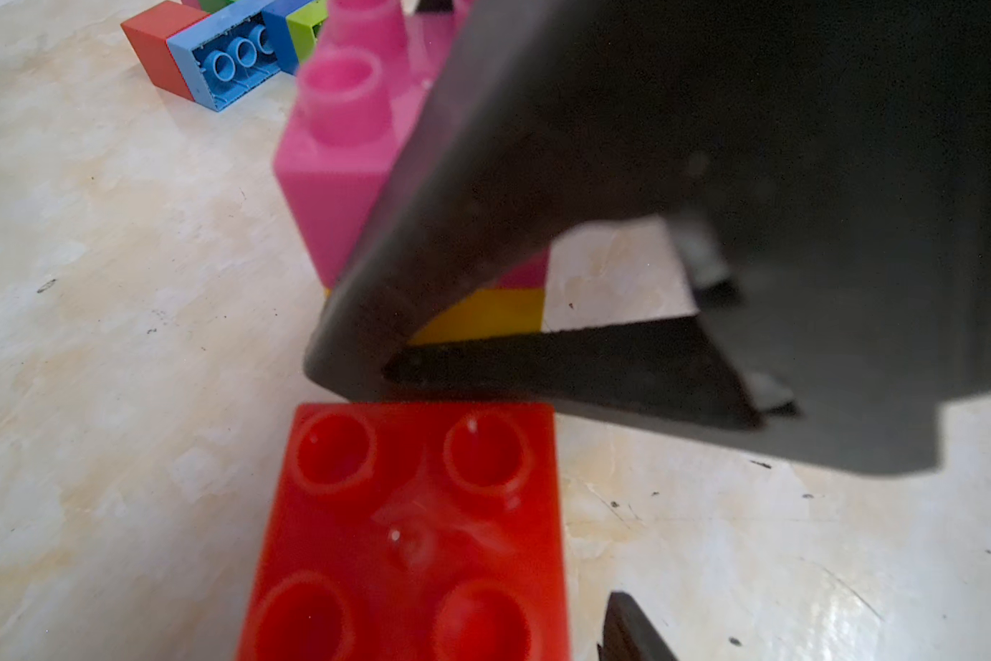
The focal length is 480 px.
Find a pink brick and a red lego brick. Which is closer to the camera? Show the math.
Pink brick: at (355, 107), depth: about 5.0 cm
Red lego brick: at (164, 18), depth: about 26.4 cm
Comparison: 5.0 < 26.4
Closer: pink brick
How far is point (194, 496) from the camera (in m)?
0.152
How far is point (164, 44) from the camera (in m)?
0.253
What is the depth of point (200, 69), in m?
0.252
